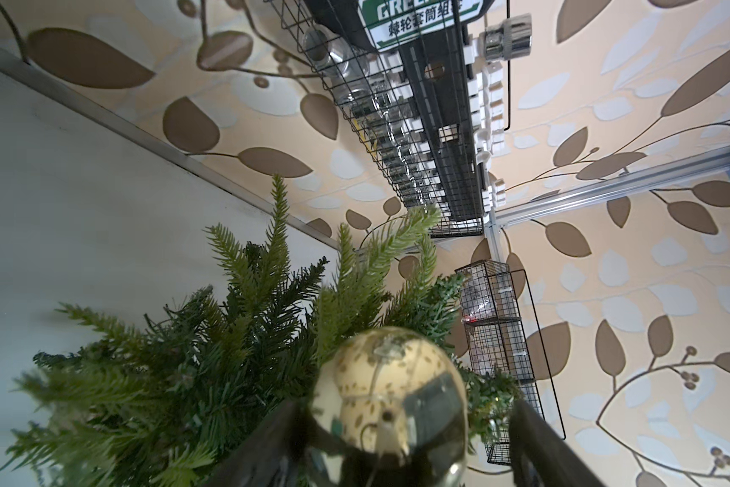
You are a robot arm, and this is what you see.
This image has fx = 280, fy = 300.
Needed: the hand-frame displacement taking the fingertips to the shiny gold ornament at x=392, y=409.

About 0.004 meters to the left, 0.025 meters up and 0.016 meters back.

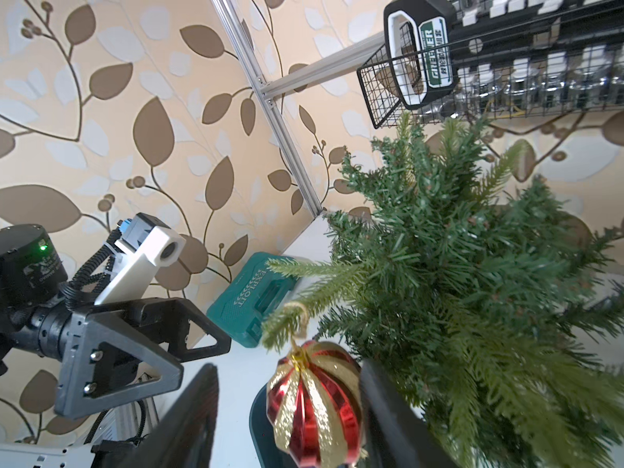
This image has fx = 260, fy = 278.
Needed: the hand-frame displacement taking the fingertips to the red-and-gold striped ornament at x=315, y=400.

About 0.017 meters to the right, 0.047 meters down and 0.023 meters forward.

